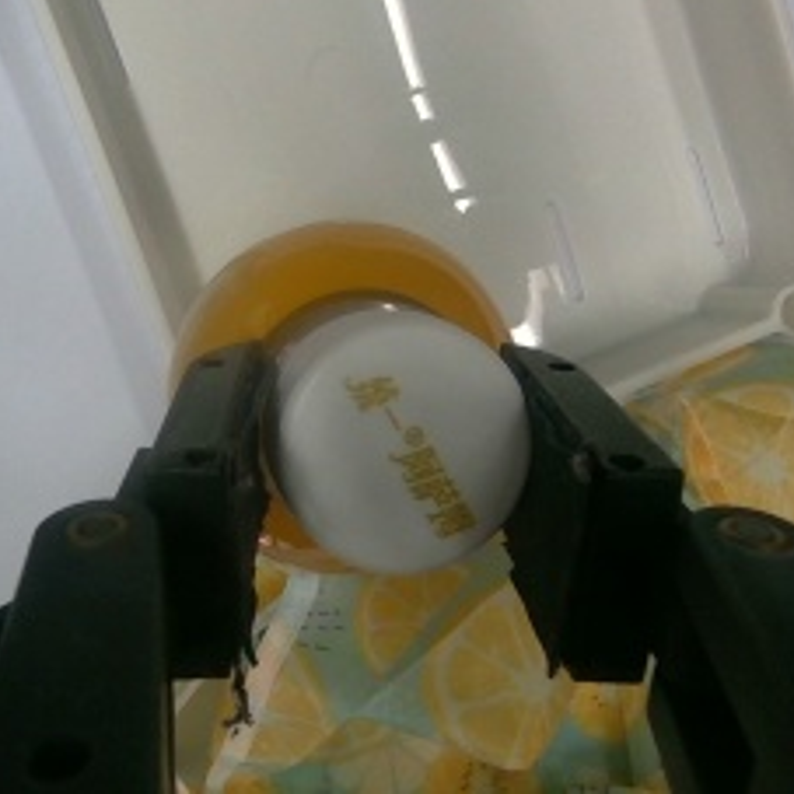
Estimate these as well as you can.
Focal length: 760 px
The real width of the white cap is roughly 1.2 in.
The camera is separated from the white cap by 3.6 in.
